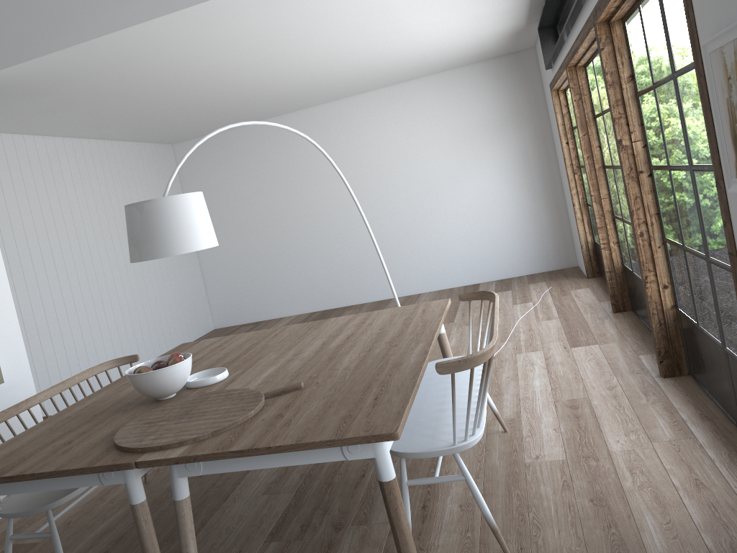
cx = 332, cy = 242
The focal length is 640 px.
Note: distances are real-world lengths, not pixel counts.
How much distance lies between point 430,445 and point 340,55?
4.46 m

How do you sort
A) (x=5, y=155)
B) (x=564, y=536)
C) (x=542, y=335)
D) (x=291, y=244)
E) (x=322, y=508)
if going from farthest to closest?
(x=291, y=244) > (x=5, y=155) > (x=542, y=335) > (x=322, y=508) > (x=564, y=536)

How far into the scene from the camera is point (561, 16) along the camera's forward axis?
6060 millimetres

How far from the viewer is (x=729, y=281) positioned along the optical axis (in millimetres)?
2729

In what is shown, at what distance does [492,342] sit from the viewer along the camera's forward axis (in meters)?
2.48

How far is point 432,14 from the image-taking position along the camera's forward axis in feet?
17.7

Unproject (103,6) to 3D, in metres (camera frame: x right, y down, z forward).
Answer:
(-0.65, -0.66, 1.79)

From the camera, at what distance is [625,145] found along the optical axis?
12.4ft

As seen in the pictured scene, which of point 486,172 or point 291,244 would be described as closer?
point 486,172

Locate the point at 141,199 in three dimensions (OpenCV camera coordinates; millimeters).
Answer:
(-2515, -571, 8394)

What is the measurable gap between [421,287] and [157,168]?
4.04 meters

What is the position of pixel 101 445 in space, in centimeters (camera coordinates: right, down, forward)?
(-89, 79, 247)

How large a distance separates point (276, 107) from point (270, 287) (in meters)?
2.63

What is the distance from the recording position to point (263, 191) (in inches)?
361

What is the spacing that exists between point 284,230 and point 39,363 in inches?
155

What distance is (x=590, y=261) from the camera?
23.8 ft

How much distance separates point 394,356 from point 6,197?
4854mm

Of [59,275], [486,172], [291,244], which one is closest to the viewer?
[59,275]

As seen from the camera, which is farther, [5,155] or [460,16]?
[5,155]

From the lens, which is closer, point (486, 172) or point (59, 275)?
point (59, 275)

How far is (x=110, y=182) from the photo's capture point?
7.80m

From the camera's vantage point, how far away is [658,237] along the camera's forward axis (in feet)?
12.4

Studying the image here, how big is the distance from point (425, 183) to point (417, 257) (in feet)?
3.33
